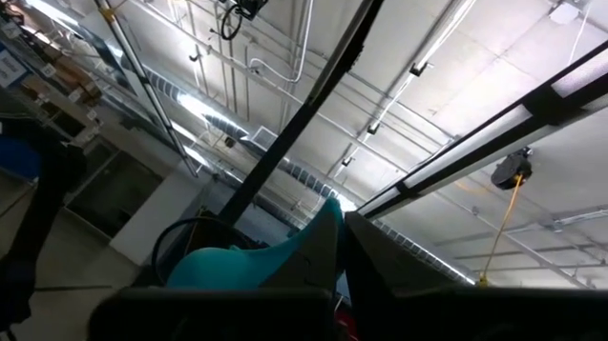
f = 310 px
1. Checking: how far is the spot at x=514, y=196 from my camera right now (metres)? A rough figure will do. Return JSON.
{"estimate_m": 2.7}
2. Looking at this photo, what's the depth of the spot at x=593, y=154 (metres)? A rough figure will do. Return JSON.
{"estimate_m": 2.1}
3. What's the straight distance from the spot at x=514, y=196 over to the spot at x=157, y=167 (metres)? A rough figure will do. Return JSON.
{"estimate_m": 5.1}
4. Along the viewing direction, how far away is the spot at x=583, y=153 (metres)? A rough figure will do. Return JSON.
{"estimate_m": 2.2}
5. Distance, the spot at x=108, y=110 to the spot at x=583, y=153 (metres)? A rough figure will do. Return JSON.
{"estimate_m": 6.2}
6. Find the distance between the spot at x=108, y=110 and the camera. [metres] A rough figure will do. Return JSON.
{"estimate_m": 5.2}
7. camera distance: the spot at x=157, y=167 less than the spot at x=287, y=34? Return JSON.
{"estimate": false}
8. Looking at this photo, what's the depth of the spot at x=547, y=75 (metres)? A rough figure will do. Return JSON.
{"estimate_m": 1.9}
